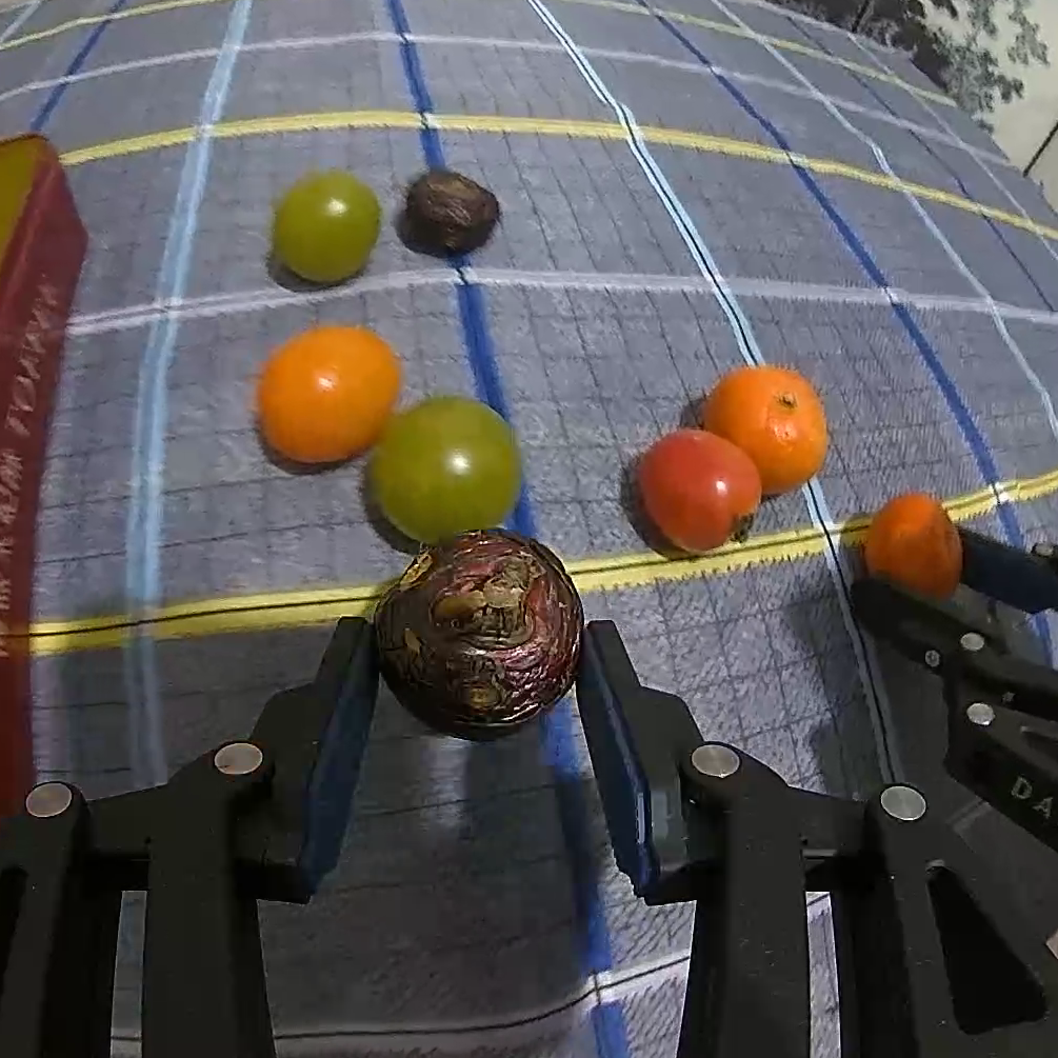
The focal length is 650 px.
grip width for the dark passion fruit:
3.9 cm
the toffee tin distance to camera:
14.1 cm
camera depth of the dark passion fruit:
10.7 cm
